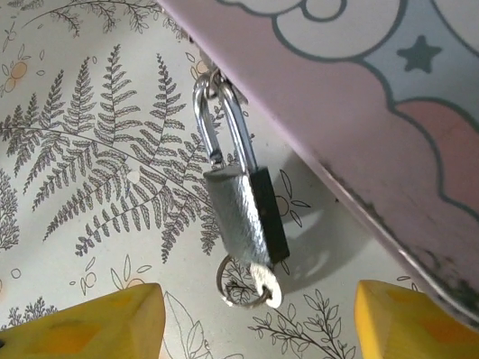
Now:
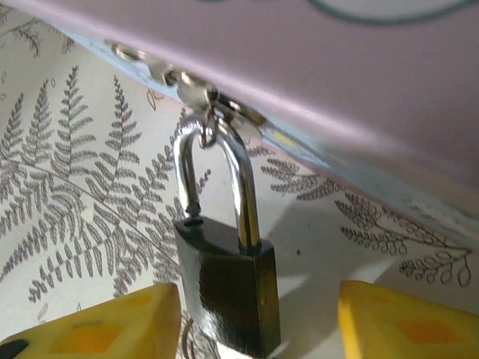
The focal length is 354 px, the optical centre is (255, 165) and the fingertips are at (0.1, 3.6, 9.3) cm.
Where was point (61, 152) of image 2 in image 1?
[105, 122]
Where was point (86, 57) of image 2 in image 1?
[128, 36]
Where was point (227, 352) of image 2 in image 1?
[258, 277]
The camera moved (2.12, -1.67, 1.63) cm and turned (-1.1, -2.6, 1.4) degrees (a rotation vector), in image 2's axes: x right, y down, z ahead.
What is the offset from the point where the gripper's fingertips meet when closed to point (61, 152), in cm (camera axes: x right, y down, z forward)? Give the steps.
In image 1: (105, 122)
Lens distortion: small
Without the rotation = (105, 122) rotated by (1.1, 2.6, -1.4) degrees = (122, 119)
Shift in x = 122 − 61 = 61 px
Pixels from centre = 122 − 255 = -133 px
Depth = (focal length × move right − pixels from centre × move ahead) / shift = (354 × 2.12 − (-133) × 1.63) / 61 = (750.48 − (-216.79)) / 61 = 967.27 / 61 = 15.9 cm
Right of the camera = (x − centre x) × depth / focal length = (61 − 255) × 15.9 / 354 = -8.7 cm
Down from the camera = (y − centre y) × depth / focal length = (152 − 165) × 15.9 / 354 = -0.6 cm
From the fingertips = (right, down, depth) − fingertips = (-8.7, -0.6, 15.9) − (0.1, 3.6, 9.3) = (-8.8, -4.2, 6.6) cm
Between the fingers? no
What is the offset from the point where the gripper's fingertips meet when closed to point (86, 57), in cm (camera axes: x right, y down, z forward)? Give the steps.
In image 1: (128, 36)
Lens distortion: small
Without the rotation = (128, 36) rotated by (1.1, 2.6, -1.4) degrees = (142, 33)
Shift in x = 142 − 86 = 56 px
Pixels from centre = 142 − 255 = -113 px
Depth = (focal length × move right − pixels from centre × move ahead) / shift = (354 × 2.12 − (-113) × 1.63) / 56 = (750.48 − (-184.19)) / 56 = 934.67 / 56 = 16.7 cm
Right of the camera ≈ -8.1 cm
Down from the camera ≈ -5.2 cm
From the fingertips = (right, down, depth) − fingertips = (-8.1, -5.2, 16.7) − (0.1, 3.6, 9.3) = (-8.2, -8.8, 7.4) cm
Between the fingers? no
